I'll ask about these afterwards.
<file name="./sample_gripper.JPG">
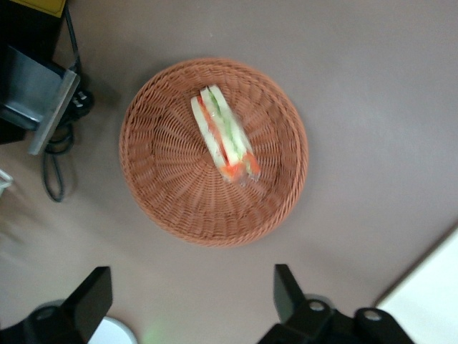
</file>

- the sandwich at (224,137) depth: 35.6 cm
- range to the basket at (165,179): 49.3 cm
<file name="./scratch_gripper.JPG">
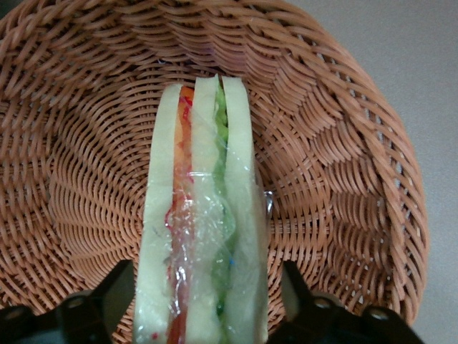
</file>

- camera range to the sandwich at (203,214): 10.9 cm
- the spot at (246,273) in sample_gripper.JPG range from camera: 53.9 cm
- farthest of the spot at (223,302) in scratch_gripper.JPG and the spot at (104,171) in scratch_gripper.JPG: The spot at (104,171) in scratch_gripper.JPG
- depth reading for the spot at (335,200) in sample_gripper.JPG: 47.0 cm
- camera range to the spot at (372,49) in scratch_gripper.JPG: 16.1 cm
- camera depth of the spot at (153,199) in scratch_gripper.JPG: 11.8 cm
